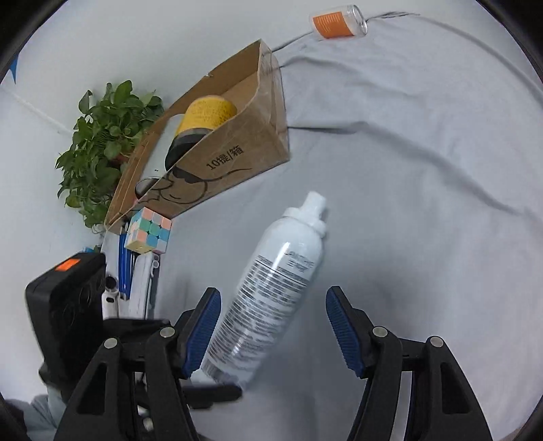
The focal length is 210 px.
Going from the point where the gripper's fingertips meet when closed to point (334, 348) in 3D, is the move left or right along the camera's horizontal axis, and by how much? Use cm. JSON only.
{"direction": "right", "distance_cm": 4.4}

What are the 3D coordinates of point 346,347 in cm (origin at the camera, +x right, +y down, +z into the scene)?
(3.1, 4.8, 7.5)

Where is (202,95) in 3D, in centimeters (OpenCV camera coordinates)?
(-18.1, -35.5, 43.4)

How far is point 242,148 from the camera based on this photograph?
7.82 inches

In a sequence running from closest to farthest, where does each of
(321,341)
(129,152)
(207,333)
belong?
1. (207,333)
2. (321,341)
3. (129,152)

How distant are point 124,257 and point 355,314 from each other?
369 millimetres

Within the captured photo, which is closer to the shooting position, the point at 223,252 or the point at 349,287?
the point at 349,287

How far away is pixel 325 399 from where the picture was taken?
11.6cm

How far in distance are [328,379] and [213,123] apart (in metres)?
0.300

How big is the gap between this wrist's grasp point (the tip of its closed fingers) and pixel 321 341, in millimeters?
56

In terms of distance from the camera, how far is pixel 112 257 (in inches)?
17.43

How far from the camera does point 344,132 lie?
18.5 centimetres

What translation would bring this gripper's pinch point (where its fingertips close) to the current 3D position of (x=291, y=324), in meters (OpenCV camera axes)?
(0.014, 0.035, 0.024)

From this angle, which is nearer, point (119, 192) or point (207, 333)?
point (207, 333)

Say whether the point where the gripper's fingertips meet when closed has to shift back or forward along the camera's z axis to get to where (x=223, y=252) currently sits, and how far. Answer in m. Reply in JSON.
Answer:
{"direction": "forward", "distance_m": 0.090}

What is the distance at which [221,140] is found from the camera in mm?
188

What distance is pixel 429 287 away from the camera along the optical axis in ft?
0.354

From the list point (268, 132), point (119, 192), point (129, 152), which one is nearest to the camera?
point (268, 132)

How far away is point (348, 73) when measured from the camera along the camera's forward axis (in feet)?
0.690

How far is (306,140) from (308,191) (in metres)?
0.065

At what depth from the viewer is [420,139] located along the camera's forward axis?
0.138 m

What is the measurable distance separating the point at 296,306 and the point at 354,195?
3.93 inches

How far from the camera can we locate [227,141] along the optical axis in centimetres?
18.9

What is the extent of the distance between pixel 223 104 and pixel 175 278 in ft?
0.832

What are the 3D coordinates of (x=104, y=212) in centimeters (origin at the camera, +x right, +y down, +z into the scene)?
(-65.2, -7.9, 62.3)

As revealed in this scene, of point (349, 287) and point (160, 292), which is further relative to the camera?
point (160, 292)

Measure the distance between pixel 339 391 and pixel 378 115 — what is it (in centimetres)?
24.6
